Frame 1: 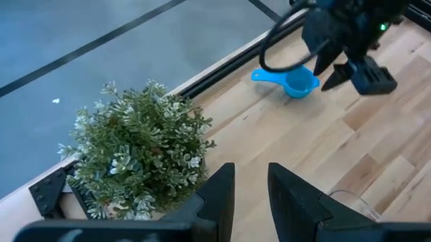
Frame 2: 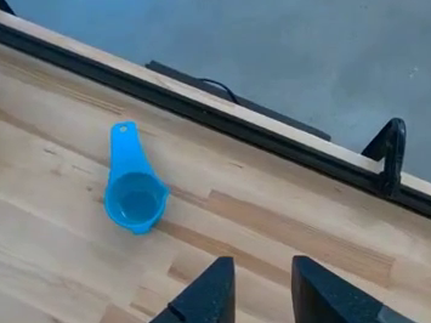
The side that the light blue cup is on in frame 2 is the left.
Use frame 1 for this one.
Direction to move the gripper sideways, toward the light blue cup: right.
